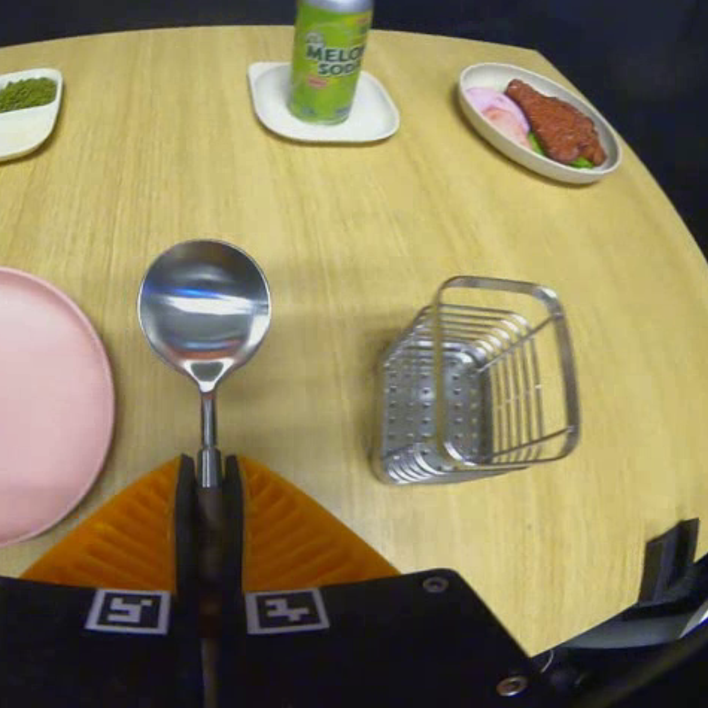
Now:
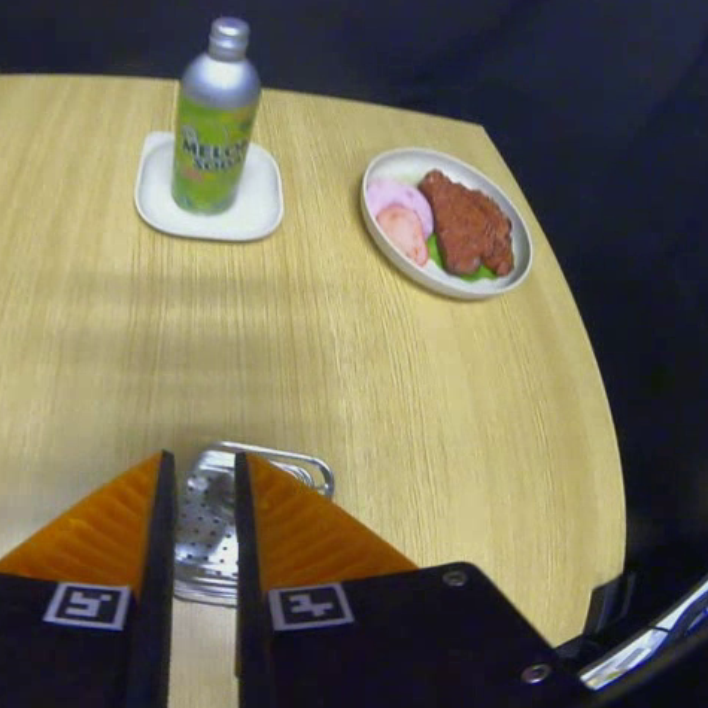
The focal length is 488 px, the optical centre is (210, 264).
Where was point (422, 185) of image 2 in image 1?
[508, 92]
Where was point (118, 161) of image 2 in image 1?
[226, 90]
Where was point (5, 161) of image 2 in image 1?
[109, 102]
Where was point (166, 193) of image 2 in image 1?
[284, 109]
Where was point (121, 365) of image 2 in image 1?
[287, 265]
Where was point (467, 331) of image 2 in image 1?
[585, 212]
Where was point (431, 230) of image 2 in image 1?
[528, 128]
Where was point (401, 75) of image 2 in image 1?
[456, 8]
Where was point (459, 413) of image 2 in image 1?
[602, 285]
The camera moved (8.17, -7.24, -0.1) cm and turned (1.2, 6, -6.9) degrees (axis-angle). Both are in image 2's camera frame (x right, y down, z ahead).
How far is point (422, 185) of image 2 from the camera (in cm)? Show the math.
In image 1: (508, 92)
Lens distortion: too large to triangulate
Depth: about 45.9 cm
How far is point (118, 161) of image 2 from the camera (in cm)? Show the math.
In image 1: (226, 90)
Lens distortion: too large to triangulate
Depth: about 47.7 cm
